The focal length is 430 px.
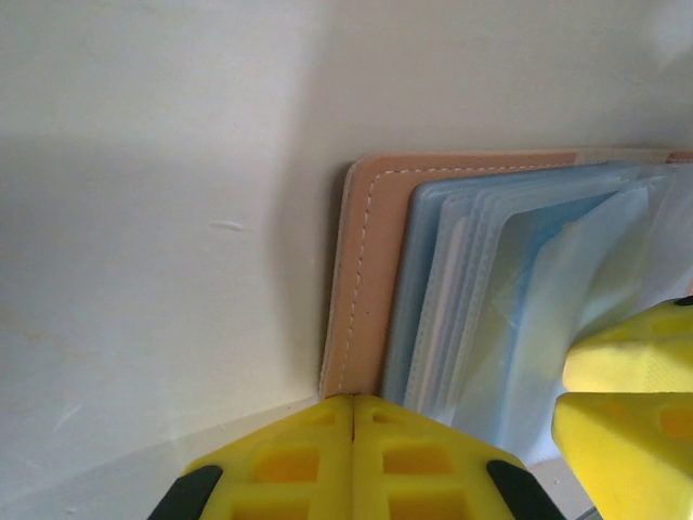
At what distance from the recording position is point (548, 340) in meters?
0.123

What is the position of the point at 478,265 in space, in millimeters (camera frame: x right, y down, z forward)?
(28, 1, 92)

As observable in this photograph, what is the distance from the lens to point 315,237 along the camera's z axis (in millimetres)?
74

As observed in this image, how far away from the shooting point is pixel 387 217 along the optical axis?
0.077 m

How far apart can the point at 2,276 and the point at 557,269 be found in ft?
0.376

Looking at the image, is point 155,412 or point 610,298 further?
point 610,298

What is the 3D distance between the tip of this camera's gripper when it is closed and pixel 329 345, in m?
0.021

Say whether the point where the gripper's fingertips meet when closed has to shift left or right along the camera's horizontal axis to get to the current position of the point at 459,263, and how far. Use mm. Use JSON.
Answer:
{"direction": "right", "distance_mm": 22}

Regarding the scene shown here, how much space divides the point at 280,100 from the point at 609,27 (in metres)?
0.077

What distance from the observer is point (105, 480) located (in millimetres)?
72

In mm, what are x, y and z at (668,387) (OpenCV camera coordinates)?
(86, 34, 112)

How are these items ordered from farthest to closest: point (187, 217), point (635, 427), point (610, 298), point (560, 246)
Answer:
point (610, 298) > point (560, 246) > point (635, 427) > point (187, 217)

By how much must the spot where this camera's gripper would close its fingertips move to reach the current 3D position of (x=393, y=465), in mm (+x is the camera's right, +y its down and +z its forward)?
(6, 0, -22)

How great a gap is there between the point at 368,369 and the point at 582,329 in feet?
0.266

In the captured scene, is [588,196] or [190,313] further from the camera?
[588,196]

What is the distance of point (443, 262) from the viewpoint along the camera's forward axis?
0.087m

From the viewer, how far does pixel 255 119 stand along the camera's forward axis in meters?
0.061

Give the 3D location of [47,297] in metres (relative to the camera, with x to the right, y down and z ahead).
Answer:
(-0.040, 0.005, 0.056)

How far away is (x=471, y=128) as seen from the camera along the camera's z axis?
0.270 ft

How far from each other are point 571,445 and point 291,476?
0.235 ft

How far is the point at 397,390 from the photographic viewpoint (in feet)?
0.312

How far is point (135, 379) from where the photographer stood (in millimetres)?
68

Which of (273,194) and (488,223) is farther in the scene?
(488,223)

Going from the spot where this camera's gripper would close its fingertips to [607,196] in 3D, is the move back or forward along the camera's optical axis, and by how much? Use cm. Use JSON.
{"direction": "forward", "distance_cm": 2.0}

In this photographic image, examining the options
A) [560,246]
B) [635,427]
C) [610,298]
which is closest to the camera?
[635,427]

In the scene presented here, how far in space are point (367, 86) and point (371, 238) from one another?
2.6cm

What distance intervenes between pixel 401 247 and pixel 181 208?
0.133 feet
